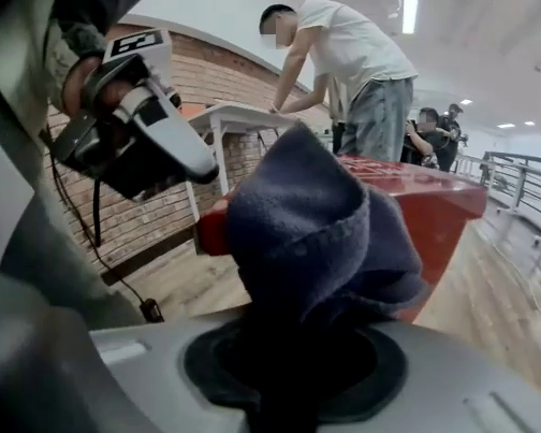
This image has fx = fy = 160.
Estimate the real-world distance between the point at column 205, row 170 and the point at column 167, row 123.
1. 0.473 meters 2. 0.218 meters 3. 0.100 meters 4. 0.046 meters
4. 0.046 meters
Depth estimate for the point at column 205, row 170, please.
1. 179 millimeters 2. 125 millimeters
2. 125 millimeters
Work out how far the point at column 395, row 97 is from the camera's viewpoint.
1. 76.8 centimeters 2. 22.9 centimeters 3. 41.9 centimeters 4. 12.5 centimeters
3. 41.9 centimeters
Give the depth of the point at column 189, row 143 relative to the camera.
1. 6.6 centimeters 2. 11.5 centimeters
2. 11.5 centimeters
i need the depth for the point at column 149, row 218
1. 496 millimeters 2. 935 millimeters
2. 935 millimeters
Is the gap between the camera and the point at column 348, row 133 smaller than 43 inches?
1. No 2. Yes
2. Yes
